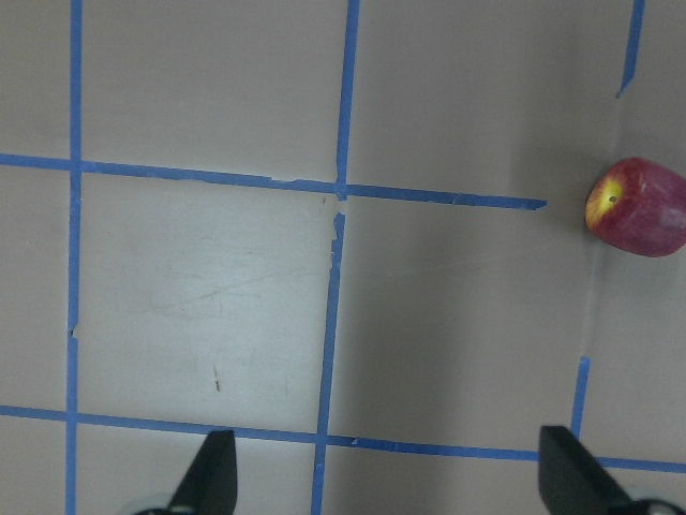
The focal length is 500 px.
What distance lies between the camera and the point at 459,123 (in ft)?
1.44

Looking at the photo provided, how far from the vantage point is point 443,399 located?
47.2 centimetres

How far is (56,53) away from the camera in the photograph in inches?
17.04

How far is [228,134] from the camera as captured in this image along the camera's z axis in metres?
0.44

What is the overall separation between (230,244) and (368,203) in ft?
0.43

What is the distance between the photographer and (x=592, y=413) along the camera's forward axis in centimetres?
47.3

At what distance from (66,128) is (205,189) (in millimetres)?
133

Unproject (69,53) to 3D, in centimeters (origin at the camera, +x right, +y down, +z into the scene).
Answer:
(-24.2, -18.0, 43.3)

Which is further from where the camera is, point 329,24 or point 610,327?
point 610,327

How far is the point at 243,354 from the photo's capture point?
467mm

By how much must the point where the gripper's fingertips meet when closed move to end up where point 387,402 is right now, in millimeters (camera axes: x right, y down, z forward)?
(27, 79, 312)

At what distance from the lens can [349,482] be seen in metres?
0.48

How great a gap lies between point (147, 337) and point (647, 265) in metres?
0.47

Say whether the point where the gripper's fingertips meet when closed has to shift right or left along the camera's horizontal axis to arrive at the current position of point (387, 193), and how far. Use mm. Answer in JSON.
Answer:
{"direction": "right", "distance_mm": 25}

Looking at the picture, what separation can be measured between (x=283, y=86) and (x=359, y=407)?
302 mm

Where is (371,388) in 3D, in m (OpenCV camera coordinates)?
(0.024, 0.122, 0.470)

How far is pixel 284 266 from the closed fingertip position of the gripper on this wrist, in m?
0.31

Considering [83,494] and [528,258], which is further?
[83,494]

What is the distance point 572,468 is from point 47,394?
0.49 meters

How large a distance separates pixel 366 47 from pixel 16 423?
480mm

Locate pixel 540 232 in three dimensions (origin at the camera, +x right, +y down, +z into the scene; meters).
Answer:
(0.177, -0.025, 0.452)

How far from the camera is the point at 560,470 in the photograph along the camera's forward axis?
131mm

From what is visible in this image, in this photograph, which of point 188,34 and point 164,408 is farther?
point 164,408

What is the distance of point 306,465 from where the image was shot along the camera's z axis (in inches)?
18.93

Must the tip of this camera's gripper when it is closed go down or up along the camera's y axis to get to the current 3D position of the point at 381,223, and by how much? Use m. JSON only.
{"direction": "up", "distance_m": 0.090}
